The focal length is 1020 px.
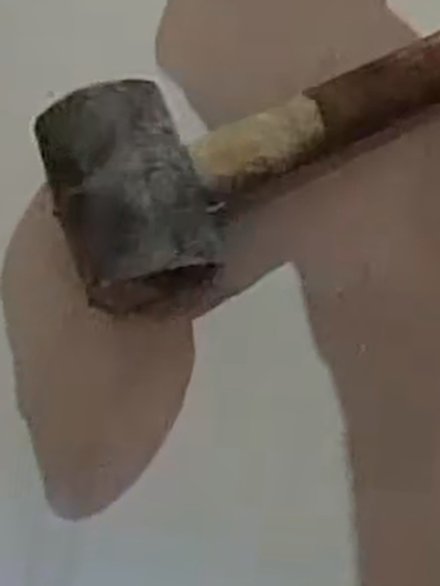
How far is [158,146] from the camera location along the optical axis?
1.233 ft

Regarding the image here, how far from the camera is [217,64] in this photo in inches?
16.98

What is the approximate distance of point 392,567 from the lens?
16.18 inches

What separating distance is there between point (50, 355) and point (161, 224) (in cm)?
8.0

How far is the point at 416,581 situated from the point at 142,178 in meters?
0.187

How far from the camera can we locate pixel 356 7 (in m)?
0.448

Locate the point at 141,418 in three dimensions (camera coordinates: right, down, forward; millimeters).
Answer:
(-31, 48, 417)

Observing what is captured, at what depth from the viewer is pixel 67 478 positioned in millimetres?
412

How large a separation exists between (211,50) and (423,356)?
0.513 ft

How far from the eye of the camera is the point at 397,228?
42.6 centimetres

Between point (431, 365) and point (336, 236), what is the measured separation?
6.6 cm

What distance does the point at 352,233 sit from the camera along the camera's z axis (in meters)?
0.424

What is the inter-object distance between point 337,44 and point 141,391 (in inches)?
6.74

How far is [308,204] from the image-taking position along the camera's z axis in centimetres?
41.9

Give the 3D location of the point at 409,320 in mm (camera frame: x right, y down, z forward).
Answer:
(78, 11, 427)

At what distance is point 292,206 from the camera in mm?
418

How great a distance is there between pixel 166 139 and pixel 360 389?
0.129m

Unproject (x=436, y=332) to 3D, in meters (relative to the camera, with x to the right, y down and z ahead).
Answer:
(0.090, 0.016, 0.429)
